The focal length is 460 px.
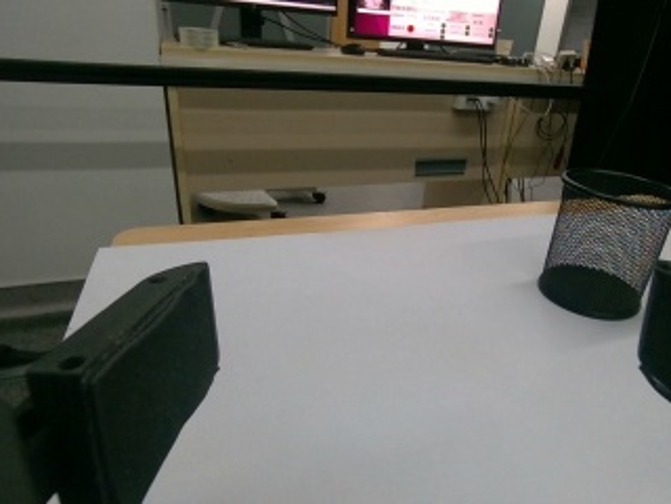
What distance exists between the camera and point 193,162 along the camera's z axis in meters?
1.44

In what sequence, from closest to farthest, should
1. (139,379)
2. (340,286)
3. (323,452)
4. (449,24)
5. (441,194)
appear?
(139,379), (323,452), (340,286), (449,24), (441,194)

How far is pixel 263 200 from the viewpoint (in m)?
2.05

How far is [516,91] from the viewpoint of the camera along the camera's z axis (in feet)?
4.14

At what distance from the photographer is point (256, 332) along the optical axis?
0.31 m

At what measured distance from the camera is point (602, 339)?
0.32 m

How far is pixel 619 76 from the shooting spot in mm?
1329

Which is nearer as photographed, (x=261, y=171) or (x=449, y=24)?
(x=261, y=171)

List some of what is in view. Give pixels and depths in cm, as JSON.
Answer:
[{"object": "cup", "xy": [609, 244], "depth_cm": 31.8}]

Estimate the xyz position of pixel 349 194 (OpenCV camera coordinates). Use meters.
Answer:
(0.078, -0.310, 2.450)

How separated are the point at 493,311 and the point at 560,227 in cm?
8.8

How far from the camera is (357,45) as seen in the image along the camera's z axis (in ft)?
5.24

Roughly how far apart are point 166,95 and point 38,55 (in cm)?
29.3

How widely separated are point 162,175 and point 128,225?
18.7 centimetres

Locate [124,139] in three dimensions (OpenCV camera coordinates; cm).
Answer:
(-58.1, -31.2, 131.8)

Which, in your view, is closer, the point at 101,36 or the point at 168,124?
the point at 101,36

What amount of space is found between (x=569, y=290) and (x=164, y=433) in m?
0.35

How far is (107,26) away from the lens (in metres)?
1.20
